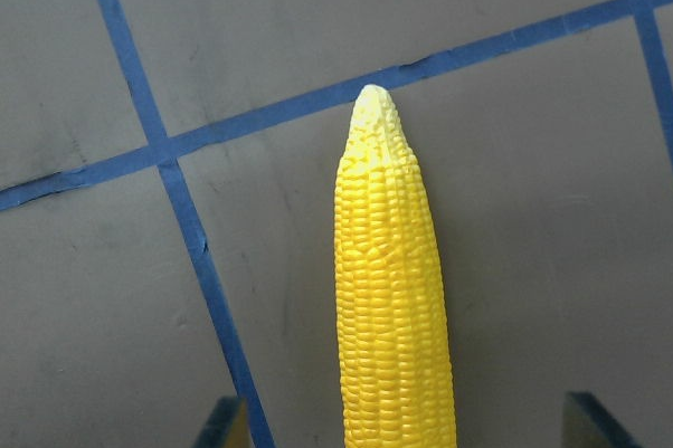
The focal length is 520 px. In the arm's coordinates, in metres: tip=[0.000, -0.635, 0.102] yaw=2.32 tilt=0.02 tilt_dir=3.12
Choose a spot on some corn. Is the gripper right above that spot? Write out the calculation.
Corn: pixel (394, 352)
Where the gripper would land: (389, 347)
Offset right in the picture ≈ 0.002 m
Offset up in the picture ≈ -0.002 m
Picture right, in the arm's axes = (cos(yaw), sin(yaw)) = (cos(2.32), sin(2.32)) = (-0.681, 0.732)
Picture up, in the arm's axes = (-sin(yaw), cos(yaw)) = (-0.732, -0.681)
Move = offset right × picture right + offset up × picture up = 0.002 × (-0.681, 0.732) + (-0.002) × (-0.732, -0.681) = (0.000, 0.003) m
Target = tip + move = (0.000, -0.635) + (0.000, 0.003) = (0.000, -0.632) m
Length of the move = √(0.000² + 0.003²) = 0.003 m
Lined up (within 0.02 m)? 0.003 < 0.02, so yes
